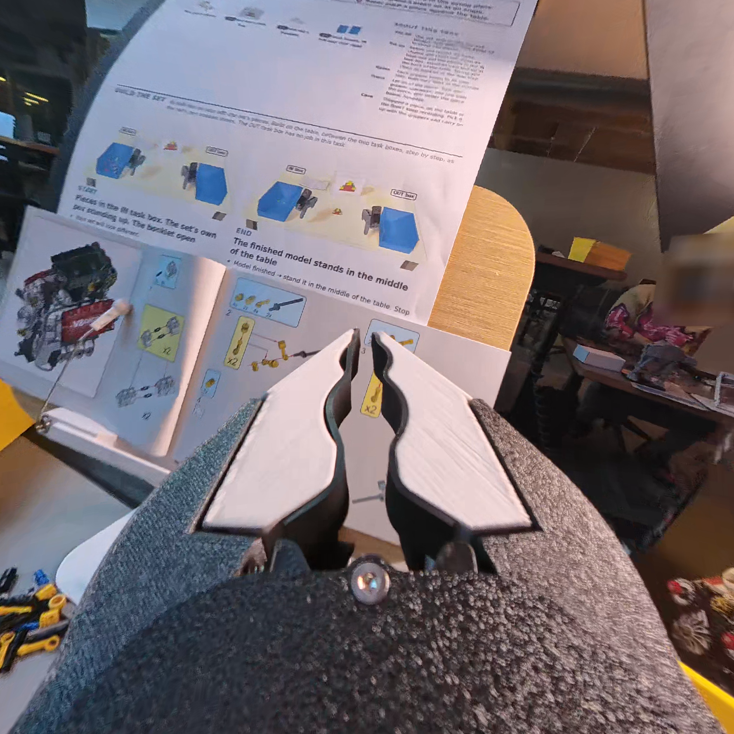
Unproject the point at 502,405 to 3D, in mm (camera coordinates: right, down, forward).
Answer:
(992, 277, 2416)

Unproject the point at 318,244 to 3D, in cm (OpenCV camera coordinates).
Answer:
(-3.0, -7.7, 20.9)

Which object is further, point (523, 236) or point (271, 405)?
point (523, 236)

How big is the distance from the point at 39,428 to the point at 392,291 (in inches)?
9.70

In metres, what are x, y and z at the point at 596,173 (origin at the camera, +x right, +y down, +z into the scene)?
(1.987, -1.674, 2.866)

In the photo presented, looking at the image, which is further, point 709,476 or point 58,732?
point 709,476

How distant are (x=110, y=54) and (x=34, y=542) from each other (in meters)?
0.415

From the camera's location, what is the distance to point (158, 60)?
25.0 cm

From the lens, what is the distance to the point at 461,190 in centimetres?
19.9

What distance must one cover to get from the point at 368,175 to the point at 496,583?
22.2 centimetres

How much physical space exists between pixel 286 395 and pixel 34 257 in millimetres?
281

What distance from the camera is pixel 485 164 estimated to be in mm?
3243

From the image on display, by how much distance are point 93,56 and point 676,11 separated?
6.940 m

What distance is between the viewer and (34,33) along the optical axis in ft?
13.888

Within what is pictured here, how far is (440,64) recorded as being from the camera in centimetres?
22.7

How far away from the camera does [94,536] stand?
0.317 metres

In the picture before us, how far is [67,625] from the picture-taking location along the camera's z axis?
254 mm

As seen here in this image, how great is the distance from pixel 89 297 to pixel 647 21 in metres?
0.382

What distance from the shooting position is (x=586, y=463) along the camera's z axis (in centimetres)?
189.8

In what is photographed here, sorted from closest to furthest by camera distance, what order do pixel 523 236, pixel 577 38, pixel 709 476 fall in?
pixel 523 236 < pixel 709 476 < pixel 577 38

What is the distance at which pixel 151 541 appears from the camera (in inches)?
2.41

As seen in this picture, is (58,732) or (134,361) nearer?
(58,732)

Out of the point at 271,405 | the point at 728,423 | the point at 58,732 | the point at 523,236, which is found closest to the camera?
the point at 58,732
